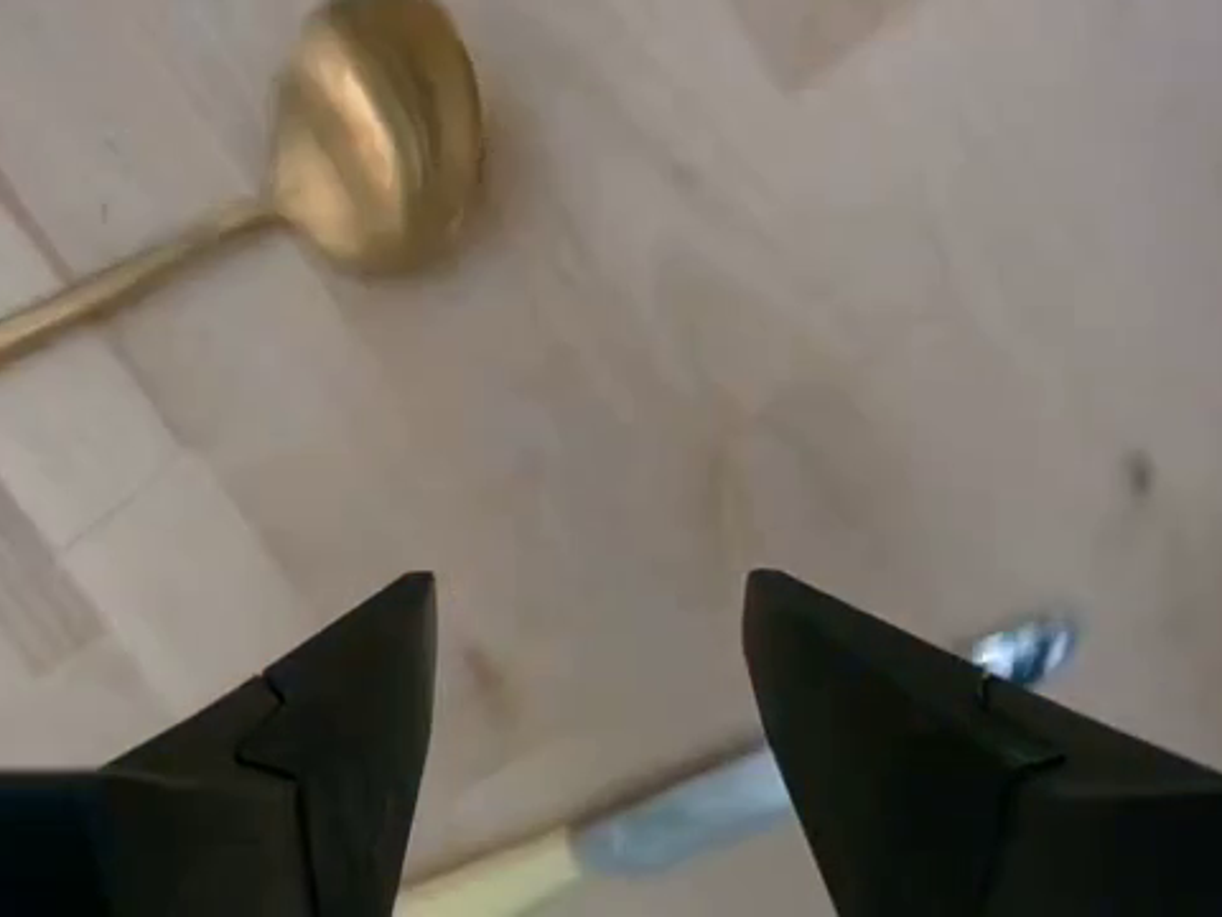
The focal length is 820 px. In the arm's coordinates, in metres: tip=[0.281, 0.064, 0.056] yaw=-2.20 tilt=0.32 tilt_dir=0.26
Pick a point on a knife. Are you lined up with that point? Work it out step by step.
Knife: at (709, 816)
Where the gripper would land: (638, 505)
Offset right in the picture ≈ 0.017 m
Offset up in the picture ≈ -0.068 m
Picture right, in the arm's axes = (cos(yaw), sin(yaw)) = (cos(-2.20), sin(-2.20)) = (-0.589, -0.808)
Picture up, in the arm's axes = (-sin(yaw), cos(yaw)) = (0.808, -0.589)
Move = offset right × picture right + offset up × picture up = 0.017 × (-0.589, -0.808) + (-0.068) × (0.808, -0.589) = (-0.065, 0.026) m
Target = tip + move = (0.281, 0.064) + (-0.065, 0.026) = (0.216, 0.090) m
Length of the move = √((-0.065)² + 0.026²) = 0.070 m
Lined up (within 0.02 m)? 0.070 ≥ 0.02, so no
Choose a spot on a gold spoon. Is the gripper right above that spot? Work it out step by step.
Gold spoon: at (327, 154)
Where the gripper would land: (638, 505)
Offset right in the picture ≈ -0.059 m
Offset up in the picture ≈ 0.069 m
Picture right, in the arm's axes = (cos(yaw), sin(yaw)) = (cos(-2.20), sin(-2.20)) = (-0.589, -0.808)
Picture up, in the arm's axes = (-sin(yaw), cos(yaw)) = (0.808, -0.589)
Move = offset right × picture right + offset up × picture up = -0.059 × (-0.589, -0.808) + 0.069 × (0.808, -0.589) = (0.091, 0.007) m
Target = tip + move = (0.281, 0.064) + (0.091, 0.007) = (0.372, 0.071) m
Length of the move = √(0.091² + 0.007²) = 0.091 m
Lined up (within 0.02 m)? 0.091 ≥ 0.02, so no
